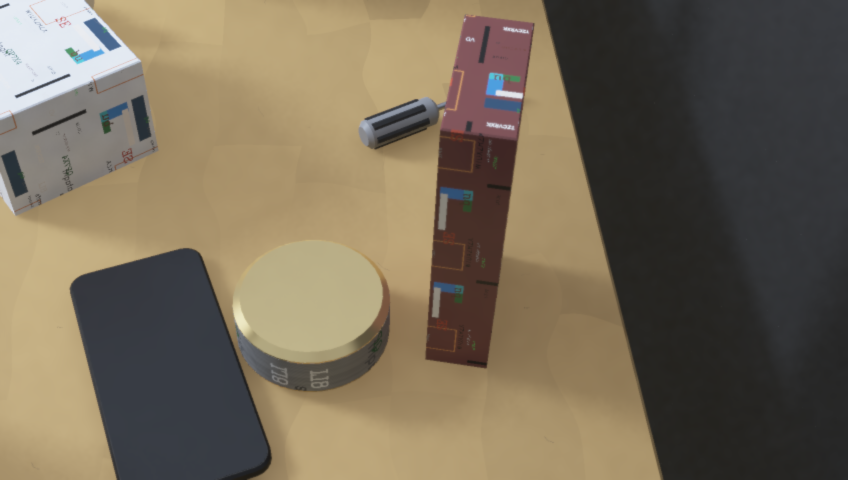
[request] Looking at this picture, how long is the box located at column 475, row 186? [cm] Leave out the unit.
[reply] 19.0
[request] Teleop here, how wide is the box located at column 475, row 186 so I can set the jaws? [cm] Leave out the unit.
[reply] 3.4
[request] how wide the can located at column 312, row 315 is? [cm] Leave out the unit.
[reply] 8.2
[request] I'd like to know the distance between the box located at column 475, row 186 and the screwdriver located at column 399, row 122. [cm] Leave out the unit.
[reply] 21.9
